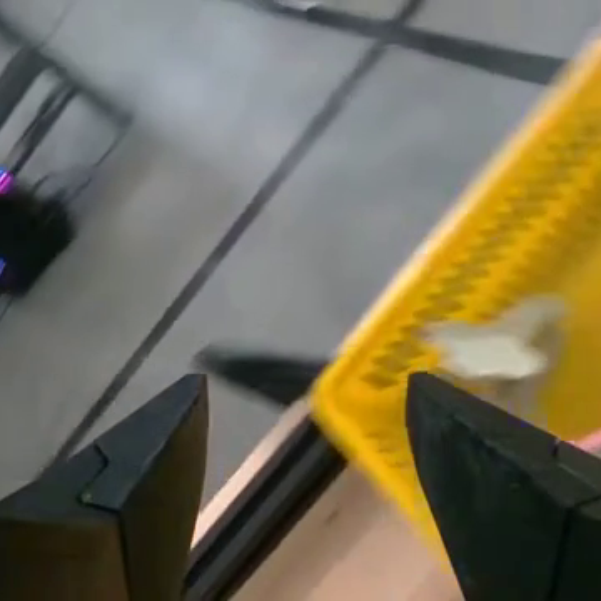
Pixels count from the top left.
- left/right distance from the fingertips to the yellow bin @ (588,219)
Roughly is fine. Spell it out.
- Eleven centimetres right.
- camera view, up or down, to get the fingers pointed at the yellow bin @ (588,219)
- Up.
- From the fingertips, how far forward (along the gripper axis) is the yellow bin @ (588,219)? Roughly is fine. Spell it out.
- Ten centimetres.
